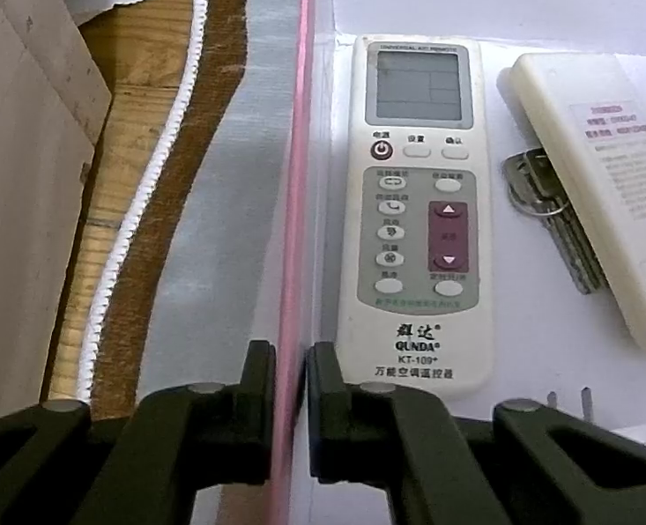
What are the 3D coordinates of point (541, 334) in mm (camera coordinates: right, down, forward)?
(76, 26, 222)

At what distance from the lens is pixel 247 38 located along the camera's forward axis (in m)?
0.271

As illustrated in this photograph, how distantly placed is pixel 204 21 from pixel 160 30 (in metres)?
0.024

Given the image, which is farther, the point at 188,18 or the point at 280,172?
the point at 188,18

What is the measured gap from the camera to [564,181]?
22.2cm

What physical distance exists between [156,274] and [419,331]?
0.099 metres

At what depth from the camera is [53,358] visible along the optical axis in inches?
9.05

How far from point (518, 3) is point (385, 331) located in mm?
140

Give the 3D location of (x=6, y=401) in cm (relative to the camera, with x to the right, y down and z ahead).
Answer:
(-10.5, 4.8, 20.0)

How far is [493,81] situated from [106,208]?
0.164 meters

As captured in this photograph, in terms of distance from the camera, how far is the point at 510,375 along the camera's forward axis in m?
0.217

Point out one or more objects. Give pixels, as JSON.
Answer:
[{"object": "pink box", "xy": [296, 153]}]

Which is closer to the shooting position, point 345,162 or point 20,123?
point 20,123

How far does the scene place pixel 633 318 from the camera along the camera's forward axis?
20.4 cm

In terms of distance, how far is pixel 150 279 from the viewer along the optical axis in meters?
0.238

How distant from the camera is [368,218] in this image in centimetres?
22.3

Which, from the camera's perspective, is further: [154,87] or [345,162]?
[154,87]

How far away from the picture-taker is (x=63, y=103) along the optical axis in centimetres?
22.6
